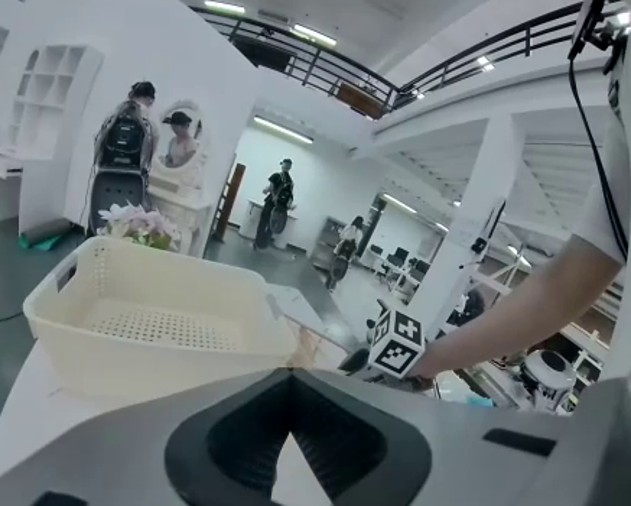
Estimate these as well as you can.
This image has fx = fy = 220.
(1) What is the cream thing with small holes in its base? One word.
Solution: Basket
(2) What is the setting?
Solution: It is a large indoor workspace with white walls and an upper level with a dark railing.
(3) How do the spot at pixel (x=442, y=353) and the basket near (x=172, y=359) compare, which is closer to the camera?
Solution: the basket near (x=172, y=359)
(4) The spot at pixel (x=357, y=158) from the basket near (x=172, y=359), distance?
Solution: 461.6 cm
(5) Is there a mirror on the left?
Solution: Yes, there is.
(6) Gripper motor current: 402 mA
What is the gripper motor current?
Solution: The gripper motor current is 402 mA.
(7) How far does the spot at pixel (x=263, y=247) lie from the point of view of this shot?
Solution: 381.6 cm
